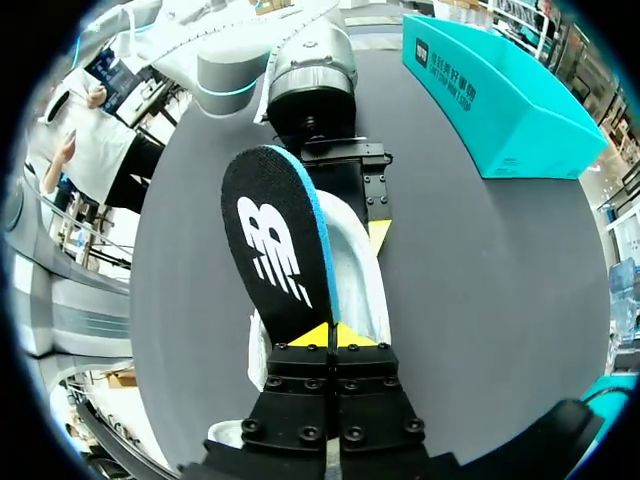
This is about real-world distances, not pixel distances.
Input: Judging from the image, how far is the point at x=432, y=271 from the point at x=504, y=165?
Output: approx. 17.2 centimetres
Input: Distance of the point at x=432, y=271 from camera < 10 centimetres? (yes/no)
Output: no
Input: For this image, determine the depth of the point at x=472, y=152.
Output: approx. 22.7 centimetres
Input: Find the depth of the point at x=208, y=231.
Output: approx. 26.9 centimetres
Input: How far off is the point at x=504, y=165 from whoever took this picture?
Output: approx. 18.7 centimetres
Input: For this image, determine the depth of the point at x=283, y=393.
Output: approx. 6.2 centimetres
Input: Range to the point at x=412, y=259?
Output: approx. 21.1 centimetres
